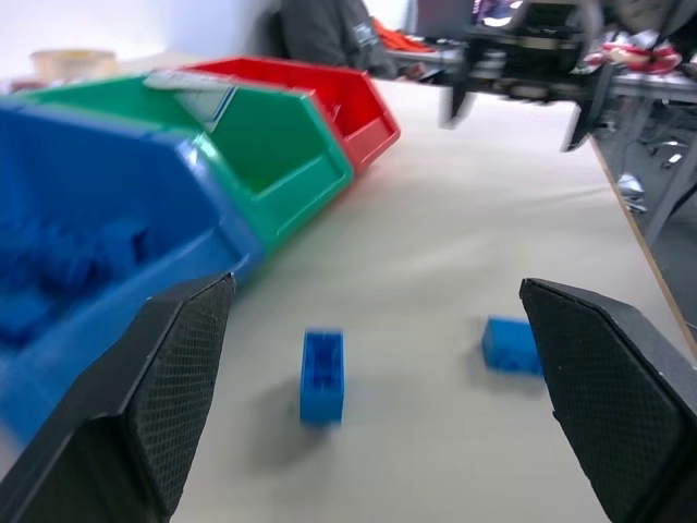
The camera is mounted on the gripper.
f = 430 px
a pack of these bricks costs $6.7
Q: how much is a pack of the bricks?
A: a pack costs $6.7.
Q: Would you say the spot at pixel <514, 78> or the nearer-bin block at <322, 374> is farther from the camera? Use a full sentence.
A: Measured from the camera, the farther of the spot at pixel <514, 78> and the nearer-bin block at <322, 374> is the spot at pixel <514, 78>.
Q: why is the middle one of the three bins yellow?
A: it's green, not yellow
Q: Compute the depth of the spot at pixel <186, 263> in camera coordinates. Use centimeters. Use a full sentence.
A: By my estimate, the spot at pixel <186, 263> is 17.5 cm from the camera.
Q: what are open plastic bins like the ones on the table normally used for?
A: they're normally used for storing and sorting small parts.
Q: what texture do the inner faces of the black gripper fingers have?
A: a fine grid-like texture
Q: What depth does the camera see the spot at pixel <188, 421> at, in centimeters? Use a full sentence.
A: From the viewpoint of this photo, the spot at pixel <188, 421> is 7.4 cm away.
